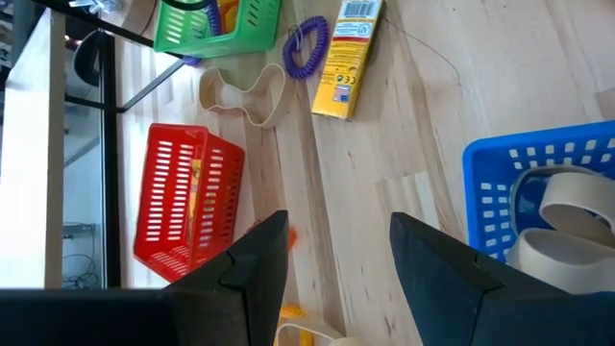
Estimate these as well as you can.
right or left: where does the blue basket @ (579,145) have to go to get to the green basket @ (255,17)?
left

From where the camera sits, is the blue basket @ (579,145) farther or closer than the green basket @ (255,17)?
closer

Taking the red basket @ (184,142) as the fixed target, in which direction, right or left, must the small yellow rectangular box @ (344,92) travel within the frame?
left

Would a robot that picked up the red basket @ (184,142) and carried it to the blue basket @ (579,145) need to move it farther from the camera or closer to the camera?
closer

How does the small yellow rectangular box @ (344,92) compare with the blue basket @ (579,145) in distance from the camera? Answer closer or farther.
farther

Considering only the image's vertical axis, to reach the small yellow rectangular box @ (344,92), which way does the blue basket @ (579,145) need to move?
up

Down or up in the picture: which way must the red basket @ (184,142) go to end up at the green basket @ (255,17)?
up

